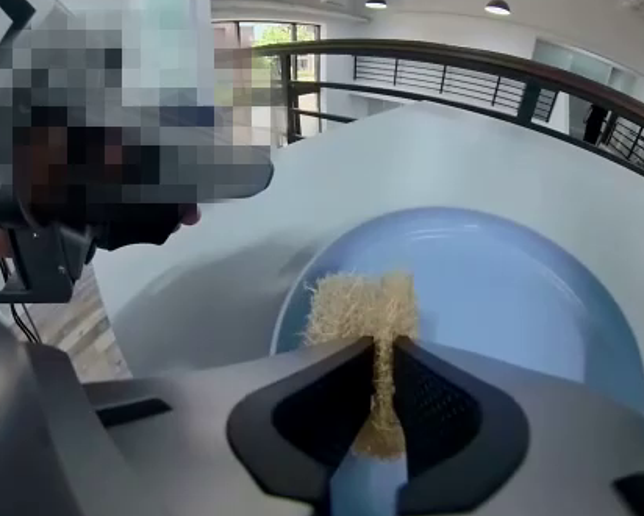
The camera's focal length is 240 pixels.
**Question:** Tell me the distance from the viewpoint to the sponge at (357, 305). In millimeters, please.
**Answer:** 129 mm

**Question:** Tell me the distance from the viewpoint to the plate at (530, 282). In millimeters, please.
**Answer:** 153 mm

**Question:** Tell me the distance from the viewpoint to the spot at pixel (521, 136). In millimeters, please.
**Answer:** 442 mm

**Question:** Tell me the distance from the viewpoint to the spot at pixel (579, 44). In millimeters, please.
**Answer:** 1691 mm

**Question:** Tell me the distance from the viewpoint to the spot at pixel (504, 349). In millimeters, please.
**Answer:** 133 mm

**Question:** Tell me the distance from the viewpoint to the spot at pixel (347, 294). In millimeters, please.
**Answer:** 134 mm

